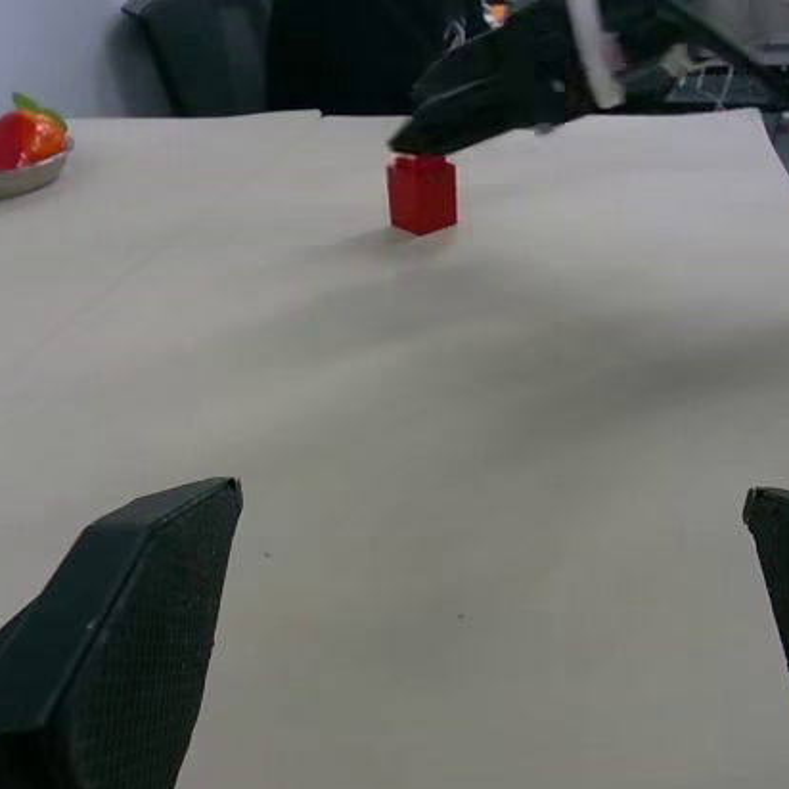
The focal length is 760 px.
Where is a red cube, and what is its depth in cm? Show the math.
Position in the image: (424, 196)
Edges: (422, 157), (422, 234)
Size in pixels = 234 - 157 = 77 px
Actual size ~ 4.6 cm
Depth = focal length * actual size / size in pixels = 760 * 4.6 / 77 = 45.4 cm
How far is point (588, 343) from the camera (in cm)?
35.3
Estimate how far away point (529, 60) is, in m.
0.362
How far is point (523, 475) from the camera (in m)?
0.274
